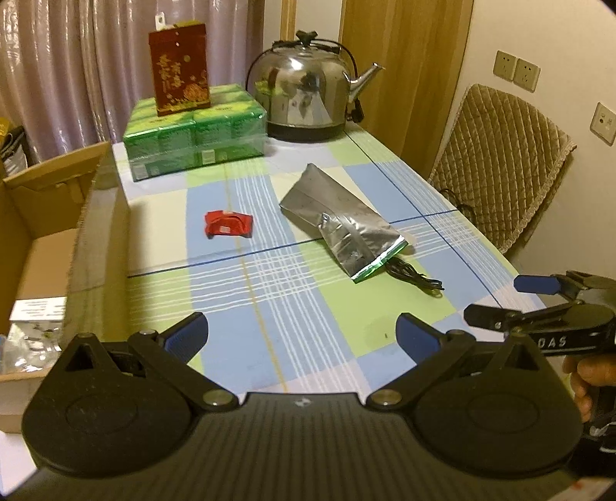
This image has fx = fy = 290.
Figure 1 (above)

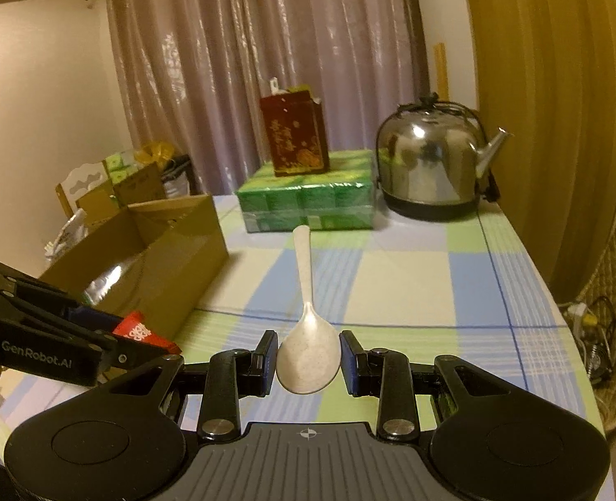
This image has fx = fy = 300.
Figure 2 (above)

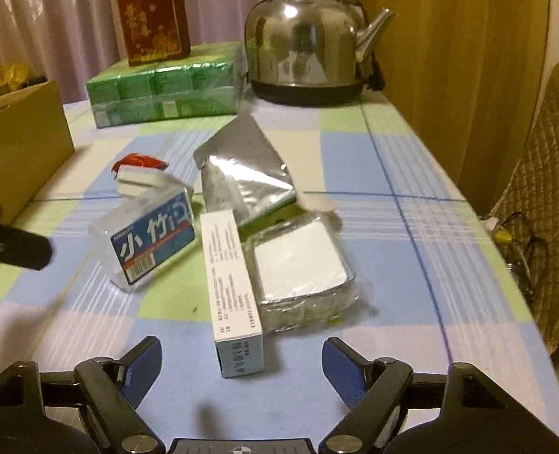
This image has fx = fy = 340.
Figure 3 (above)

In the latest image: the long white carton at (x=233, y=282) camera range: 21.2 centimeters
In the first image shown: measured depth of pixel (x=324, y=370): 25.9 centimeters
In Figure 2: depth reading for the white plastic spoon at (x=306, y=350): 13.5 centimeters
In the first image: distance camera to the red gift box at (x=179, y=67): 39.9 centimeters
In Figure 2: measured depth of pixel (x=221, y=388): 7.2 centimeters
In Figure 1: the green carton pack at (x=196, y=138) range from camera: 45.7 centimeters
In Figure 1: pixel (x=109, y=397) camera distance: 5.0 centimeters
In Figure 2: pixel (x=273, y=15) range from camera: 123.3 centimeters
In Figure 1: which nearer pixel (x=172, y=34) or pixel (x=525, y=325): pixel (x=525, y=325)
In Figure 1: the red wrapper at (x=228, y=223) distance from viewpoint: 37.8 centimeters
